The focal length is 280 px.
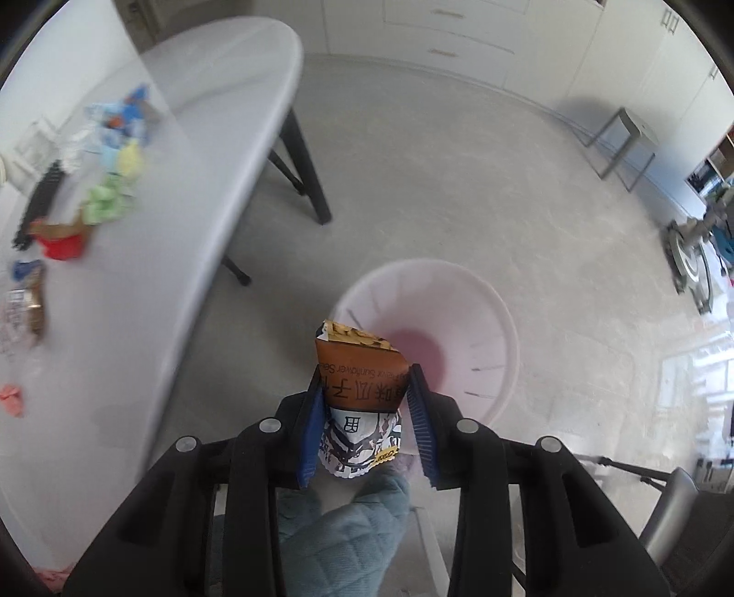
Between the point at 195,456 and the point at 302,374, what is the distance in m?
0.816

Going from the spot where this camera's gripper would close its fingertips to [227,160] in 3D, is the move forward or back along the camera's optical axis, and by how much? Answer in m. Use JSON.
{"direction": "forward", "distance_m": 0.030}

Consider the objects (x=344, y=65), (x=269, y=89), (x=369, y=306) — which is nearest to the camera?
(x=269, y=89)

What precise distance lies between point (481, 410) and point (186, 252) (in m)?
0.369

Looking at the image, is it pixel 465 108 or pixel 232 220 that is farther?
pixel 465 108

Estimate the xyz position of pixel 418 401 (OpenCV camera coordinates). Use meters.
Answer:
(0.019, 0.036, 0.099)

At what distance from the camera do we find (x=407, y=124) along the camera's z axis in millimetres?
1160

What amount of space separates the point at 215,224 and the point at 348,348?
0.356ft

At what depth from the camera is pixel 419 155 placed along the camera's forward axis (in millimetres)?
1092

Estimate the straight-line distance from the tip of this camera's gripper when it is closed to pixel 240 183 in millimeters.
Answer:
139

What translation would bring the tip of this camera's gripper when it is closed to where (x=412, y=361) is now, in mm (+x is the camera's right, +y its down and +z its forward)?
(91, 79, 420)

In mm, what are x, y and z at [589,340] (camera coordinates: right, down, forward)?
(873, 148, 842)

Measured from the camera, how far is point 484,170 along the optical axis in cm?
106.7

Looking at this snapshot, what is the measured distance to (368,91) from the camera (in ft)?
4.143

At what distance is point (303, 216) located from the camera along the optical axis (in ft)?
3.300

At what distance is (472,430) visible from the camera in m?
0.077

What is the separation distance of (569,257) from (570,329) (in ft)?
1.025

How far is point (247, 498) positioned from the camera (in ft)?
0.156

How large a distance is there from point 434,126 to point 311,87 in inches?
31.41

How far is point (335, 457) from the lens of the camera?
4.15 inches

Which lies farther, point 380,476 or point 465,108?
point 465,108

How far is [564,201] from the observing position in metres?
1.026

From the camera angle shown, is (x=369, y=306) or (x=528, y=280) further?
(x=528, y=280)

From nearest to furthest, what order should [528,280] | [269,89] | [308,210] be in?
[269,89] < [528,280] < [308,210]

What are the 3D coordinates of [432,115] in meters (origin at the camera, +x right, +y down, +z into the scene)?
(0.341, -0.962, 1.186)

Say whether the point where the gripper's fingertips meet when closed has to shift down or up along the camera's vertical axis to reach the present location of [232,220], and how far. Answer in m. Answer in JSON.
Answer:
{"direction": "up", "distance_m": 0.085}

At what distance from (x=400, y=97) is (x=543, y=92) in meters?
0.934
